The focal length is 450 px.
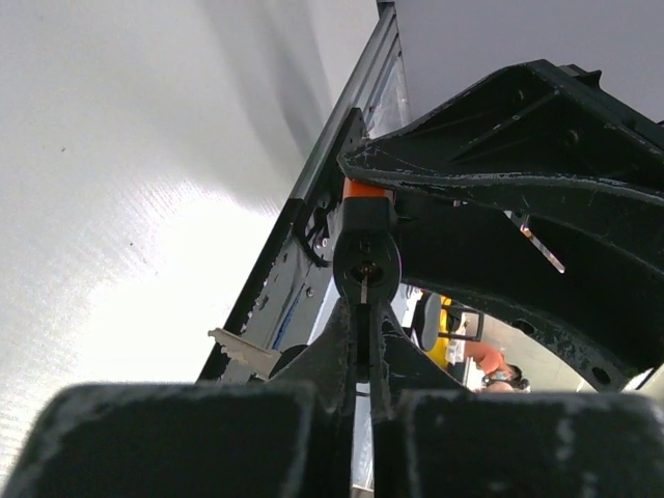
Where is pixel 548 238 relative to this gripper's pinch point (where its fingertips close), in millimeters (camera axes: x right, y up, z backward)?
(82, 23, -34)

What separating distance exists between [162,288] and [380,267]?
0.636ft

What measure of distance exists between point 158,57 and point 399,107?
0.503 metres

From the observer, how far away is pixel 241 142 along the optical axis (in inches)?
14.16

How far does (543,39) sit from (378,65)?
0.241 meters

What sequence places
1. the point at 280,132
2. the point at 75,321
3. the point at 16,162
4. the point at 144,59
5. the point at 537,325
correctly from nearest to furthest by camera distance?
1. the point at 537,325
2. the point at 16,162
3. the point at 75,321
4. the point at 144,59
5. the point at 280,132

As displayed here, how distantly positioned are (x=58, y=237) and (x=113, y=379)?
91 millimetres

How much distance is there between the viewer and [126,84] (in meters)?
0.257

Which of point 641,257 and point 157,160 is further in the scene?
point 157,160

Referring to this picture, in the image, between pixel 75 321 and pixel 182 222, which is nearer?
pixel 75 321

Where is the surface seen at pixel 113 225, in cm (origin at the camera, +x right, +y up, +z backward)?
(-12.2, 1.3, -26.1)

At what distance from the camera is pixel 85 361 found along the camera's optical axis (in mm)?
253

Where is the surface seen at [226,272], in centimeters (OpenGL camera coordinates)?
(-8.2, -1.8, -35.9)

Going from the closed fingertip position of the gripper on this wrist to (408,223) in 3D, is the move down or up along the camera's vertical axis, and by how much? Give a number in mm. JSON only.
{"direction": "up", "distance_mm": 30}

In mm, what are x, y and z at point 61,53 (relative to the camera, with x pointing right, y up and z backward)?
(-128, 93, -223)

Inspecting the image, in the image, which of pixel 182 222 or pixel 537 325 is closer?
pixel 537 325

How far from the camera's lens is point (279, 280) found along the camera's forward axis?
16.99 inches

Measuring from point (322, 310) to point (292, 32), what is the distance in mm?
294

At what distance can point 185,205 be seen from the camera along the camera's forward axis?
0.310 metres

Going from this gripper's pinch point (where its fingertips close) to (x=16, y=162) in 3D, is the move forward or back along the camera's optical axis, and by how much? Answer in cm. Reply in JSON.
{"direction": "forward", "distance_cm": 6.2}

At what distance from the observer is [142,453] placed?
0.033m

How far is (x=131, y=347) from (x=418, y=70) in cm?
61.9

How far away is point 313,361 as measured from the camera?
90 mm

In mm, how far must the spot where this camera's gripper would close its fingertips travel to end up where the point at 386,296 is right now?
20

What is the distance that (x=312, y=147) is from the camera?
1.548ft

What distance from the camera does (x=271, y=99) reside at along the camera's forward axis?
389 millimetres

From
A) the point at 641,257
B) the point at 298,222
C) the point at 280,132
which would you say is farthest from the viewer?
the point at 298,222
